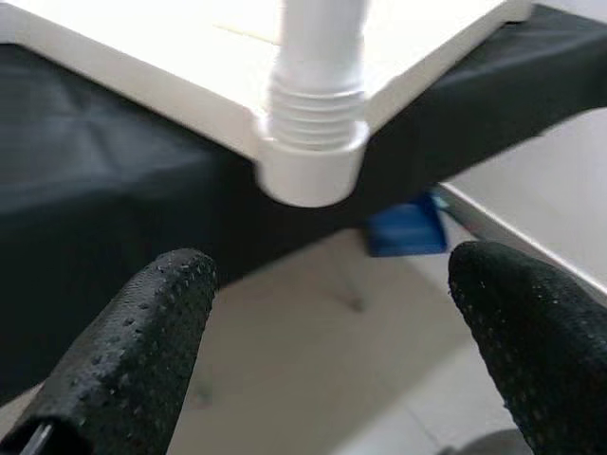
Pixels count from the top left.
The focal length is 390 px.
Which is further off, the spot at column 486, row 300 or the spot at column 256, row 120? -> The spot at column 256, row 120 is deeper.
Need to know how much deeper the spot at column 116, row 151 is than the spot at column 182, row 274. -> It's 18.0 cm deeper.
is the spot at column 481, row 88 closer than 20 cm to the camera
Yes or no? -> no
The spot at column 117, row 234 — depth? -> It's roughly 22.3 cm from the lens.
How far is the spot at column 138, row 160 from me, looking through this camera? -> It's roughly 25.4 cm from the lens.
